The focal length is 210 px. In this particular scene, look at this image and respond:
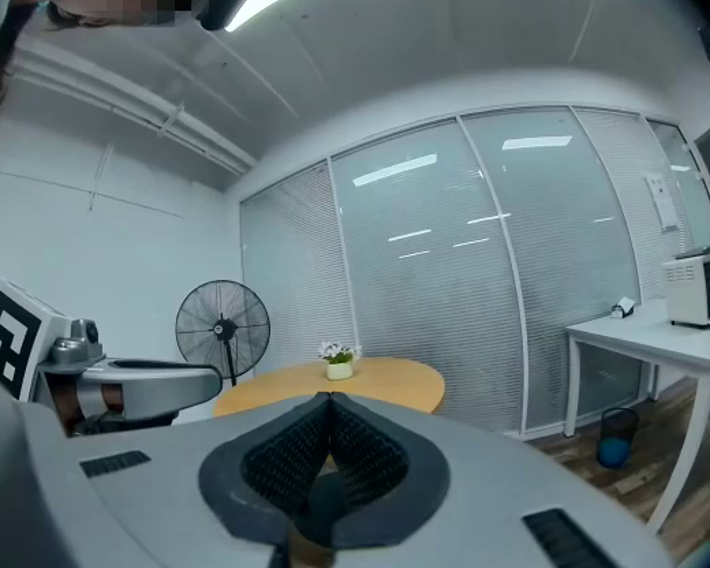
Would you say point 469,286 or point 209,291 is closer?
point 469,286

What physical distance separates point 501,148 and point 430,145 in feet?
1.744

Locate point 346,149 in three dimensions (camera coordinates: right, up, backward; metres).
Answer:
(-0.053, 1.142, -1.579)

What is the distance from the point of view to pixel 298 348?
1.597 metres

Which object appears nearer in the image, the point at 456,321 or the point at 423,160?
the point at 456,321

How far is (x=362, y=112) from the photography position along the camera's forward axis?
62.07 inches

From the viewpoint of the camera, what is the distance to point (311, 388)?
836 mm

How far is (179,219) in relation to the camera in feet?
4.801

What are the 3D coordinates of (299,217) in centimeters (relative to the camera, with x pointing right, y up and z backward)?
(-47.0, 57.9, -169.7)

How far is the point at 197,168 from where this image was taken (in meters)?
1.706

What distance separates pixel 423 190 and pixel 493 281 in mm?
774

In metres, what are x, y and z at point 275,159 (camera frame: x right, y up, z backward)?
(-0.794, 1.305, -1.846)

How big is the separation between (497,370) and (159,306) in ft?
8.149

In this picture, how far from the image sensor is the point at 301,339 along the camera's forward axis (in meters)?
1.597

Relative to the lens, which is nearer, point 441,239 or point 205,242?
point 441,239

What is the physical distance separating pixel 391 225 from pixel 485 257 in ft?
2.177

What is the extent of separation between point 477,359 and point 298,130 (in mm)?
2529

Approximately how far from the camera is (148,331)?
3.508 ft

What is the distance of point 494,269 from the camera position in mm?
1212

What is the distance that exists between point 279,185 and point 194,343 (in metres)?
1.603

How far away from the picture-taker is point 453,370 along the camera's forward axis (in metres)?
1.239
